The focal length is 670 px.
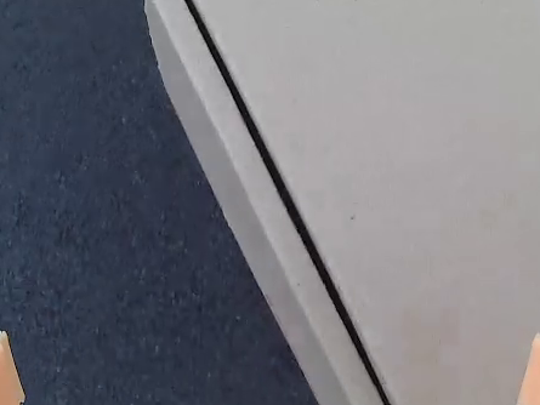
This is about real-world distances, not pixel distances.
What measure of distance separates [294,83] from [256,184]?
2.2cm

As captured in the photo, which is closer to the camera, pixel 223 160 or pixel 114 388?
pixel 223 160

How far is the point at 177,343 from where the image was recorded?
0.695 feet

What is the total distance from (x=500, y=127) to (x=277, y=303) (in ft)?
0.26

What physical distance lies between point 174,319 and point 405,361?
0.340ft

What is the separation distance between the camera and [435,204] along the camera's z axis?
13.0 centimetres

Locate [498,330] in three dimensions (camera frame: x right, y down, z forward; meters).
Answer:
(0.047, 0.026, 0.129)

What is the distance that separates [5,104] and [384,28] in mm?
138

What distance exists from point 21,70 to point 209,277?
0.316ft

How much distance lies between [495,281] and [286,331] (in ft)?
0.27

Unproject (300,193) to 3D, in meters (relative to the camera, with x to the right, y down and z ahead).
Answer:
(0.006, -0.002, 0.128)

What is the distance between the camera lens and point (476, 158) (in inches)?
5.21

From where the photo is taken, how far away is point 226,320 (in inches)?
8.43

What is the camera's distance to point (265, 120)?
0.422 ft

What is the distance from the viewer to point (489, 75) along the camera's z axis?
13.5cm

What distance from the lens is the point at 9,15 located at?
21.2cm

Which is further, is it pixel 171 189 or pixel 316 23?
pixel 171 189

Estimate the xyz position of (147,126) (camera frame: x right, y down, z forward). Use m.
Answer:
(-0.040, -0.025, 0.215)

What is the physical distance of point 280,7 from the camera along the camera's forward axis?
0.13 m

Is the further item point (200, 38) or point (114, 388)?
point (114, 388)

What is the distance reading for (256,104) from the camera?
129 mm
